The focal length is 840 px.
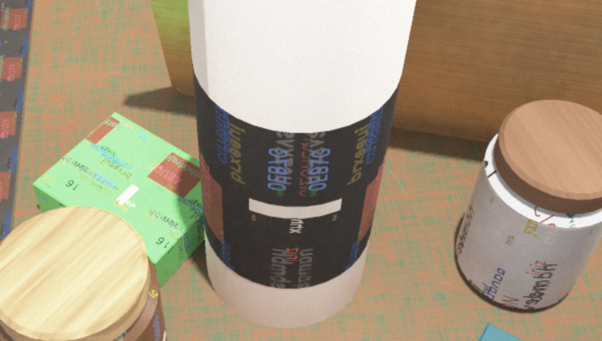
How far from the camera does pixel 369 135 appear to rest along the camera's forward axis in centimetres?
34.3

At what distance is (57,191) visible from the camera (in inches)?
18.14

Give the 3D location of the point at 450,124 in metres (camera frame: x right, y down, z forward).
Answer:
(0.092, -0.028, 0.521)

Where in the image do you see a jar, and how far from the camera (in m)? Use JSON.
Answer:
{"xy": [80, 306], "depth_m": 0.305}

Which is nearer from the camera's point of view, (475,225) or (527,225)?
(527,225)

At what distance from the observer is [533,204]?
0.39 meters

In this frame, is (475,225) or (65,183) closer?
(475,225)

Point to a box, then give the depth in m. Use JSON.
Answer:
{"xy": [133, 189], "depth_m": 0.465}

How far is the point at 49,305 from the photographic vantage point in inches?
11.98

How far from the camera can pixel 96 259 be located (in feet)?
1.04

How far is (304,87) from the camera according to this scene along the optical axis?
30.5cm

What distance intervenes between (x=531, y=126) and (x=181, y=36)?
0.672 feet

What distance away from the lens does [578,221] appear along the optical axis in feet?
1.29

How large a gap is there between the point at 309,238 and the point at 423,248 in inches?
4.74

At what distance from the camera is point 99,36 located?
57.9 centimetres

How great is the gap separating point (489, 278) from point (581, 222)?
68mm

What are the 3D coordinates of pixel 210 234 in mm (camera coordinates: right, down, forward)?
(-45, 32, 417)

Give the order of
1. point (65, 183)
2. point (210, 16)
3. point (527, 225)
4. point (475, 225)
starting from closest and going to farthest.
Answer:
point (210, 16), point (527, 225), point (475, 225), point (65, 183)

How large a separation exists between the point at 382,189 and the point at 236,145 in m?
0.18
